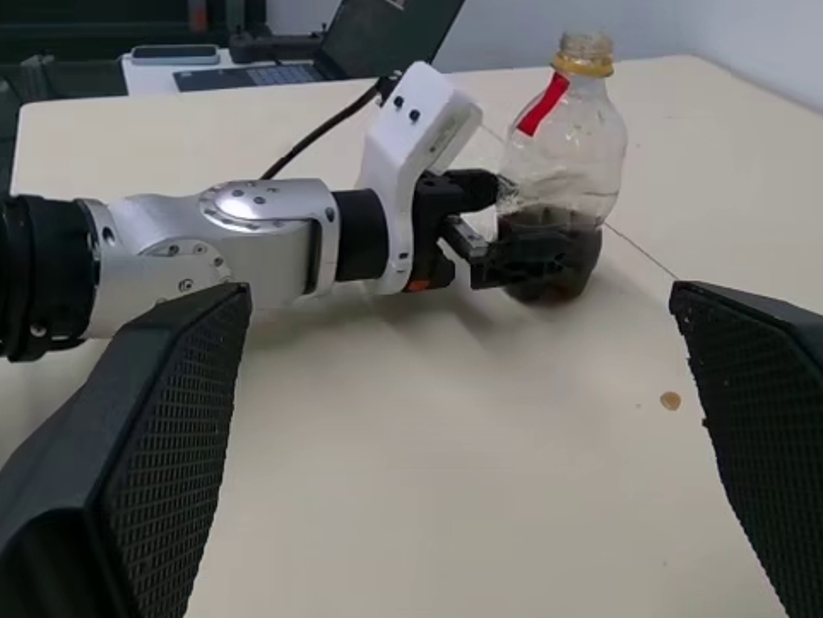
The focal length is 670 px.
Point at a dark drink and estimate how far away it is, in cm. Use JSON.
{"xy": [567, 274], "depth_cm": 38.2}
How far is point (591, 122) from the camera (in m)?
0.353
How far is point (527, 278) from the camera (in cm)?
37.5
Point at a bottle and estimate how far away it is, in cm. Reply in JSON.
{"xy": [567, 141], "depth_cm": 35.4}
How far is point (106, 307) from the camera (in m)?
0.263
